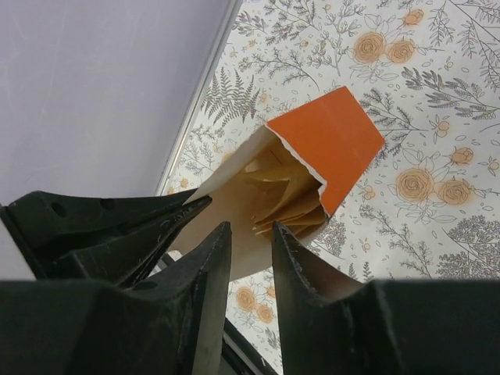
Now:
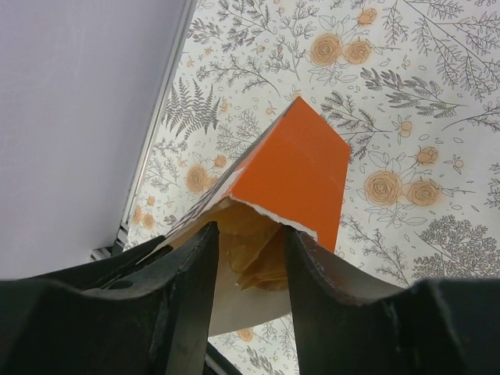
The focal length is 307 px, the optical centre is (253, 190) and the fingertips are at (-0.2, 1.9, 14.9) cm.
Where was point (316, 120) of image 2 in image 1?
[353, 105]
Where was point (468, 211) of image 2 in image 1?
[498, 212]
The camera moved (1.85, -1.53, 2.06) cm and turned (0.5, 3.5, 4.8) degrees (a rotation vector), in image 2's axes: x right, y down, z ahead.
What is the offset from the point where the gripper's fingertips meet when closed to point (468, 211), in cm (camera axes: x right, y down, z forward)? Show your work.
Match in image 1: (498, 212)
Lens distortion: small
Without the rotation = (498, 212) rotated by (-0.5, -3.5, -4.8) degrees = (470, 195)
Disparity in y = 195 − 211 = -16 px
Pixels from centre = 195 − 190 = 5 px
Depth = (focal length × move down − pixels from centre × move ahead) / disparity = (307 × (-1.53) − 5 × 2.06) / (-16) = (-469.71 − 10.3) / (-16) = -480.01 / (-16) = 30.0 cm
Right of the camera ≈ 21.3 cm
Down from the camera ≈ 2.0 cm
Offset = (right, down, depth) − fingertips = (21.3, 2.0, 30.0) − (-0.2, 1.9, 14.9) = (21.5, 0.1, 15.1) cm
Between the fingers? no
